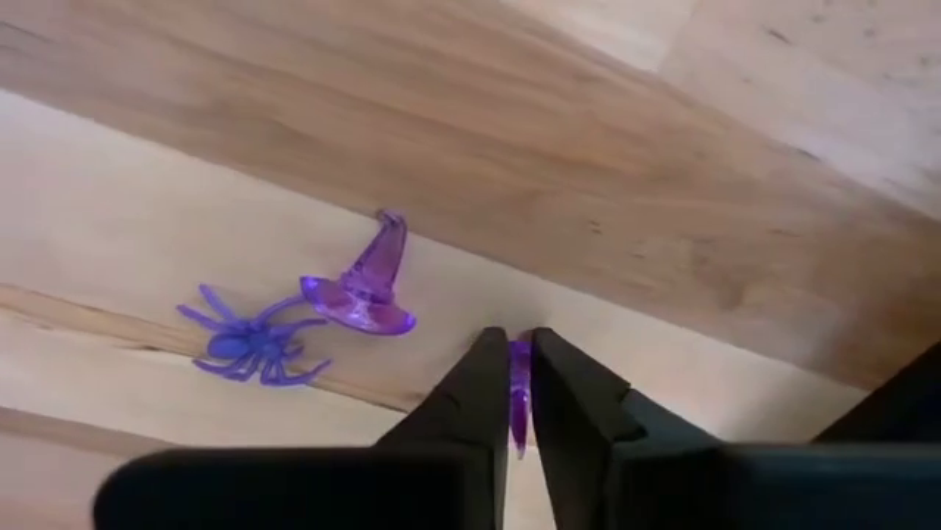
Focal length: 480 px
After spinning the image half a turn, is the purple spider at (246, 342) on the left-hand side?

No.

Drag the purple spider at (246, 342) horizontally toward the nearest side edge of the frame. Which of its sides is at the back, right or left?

Right.

